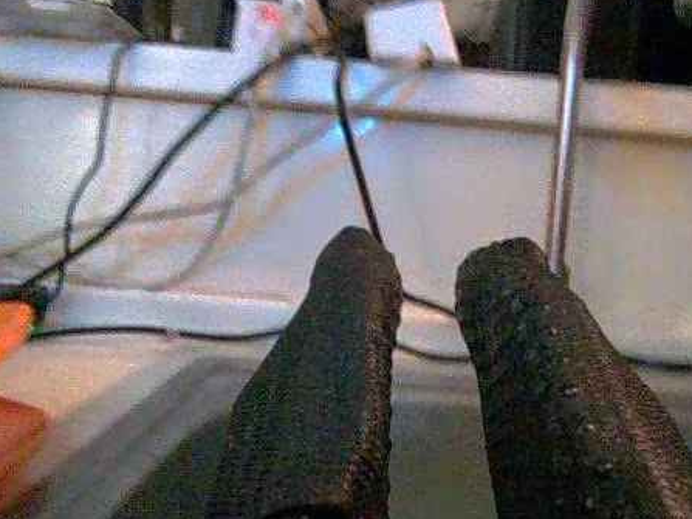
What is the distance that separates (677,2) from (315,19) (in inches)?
12.23

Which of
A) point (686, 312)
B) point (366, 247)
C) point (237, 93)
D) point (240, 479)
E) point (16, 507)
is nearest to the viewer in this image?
point (240, 479)

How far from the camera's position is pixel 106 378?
415 millimetres

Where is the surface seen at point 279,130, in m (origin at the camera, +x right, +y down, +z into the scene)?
(-0.054, -0.106, 0.503)

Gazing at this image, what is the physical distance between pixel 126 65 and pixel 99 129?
57 millimetres

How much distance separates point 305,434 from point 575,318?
36 mm

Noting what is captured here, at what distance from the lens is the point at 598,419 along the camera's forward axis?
62mm

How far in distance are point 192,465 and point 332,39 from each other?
1.119 ft

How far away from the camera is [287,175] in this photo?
50.7cm

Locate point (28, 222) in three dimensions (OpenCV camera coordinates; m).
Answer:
(-0.265, -0.032, 0.532)

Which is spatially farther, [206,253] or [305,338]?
[206,253]

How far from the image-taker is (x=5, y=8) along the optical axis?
47.0 centimetres

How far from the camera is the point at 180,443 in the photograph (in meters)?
0.338

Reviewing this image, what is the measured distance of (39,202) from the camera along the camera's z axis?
20.85 inches

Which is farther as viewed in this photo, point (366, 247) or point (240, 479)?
point (366, 247)

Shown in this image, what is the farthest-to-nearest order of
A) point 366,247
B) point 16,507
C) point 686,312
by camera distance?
point 686,312, point 16,507, point 366,247

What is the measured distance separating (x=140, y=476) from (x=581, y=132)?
40.8 centimetres

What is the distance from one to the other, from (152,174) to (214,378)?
0.493 ft

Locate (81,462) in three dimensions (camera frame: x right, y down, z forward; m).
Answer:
(-0.118, 0.090, 0.290)

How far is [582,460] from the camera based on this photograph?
6.0cm

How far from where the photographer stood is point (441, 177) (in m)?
0.509

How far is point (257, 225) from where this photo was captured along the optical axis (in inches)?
20.34
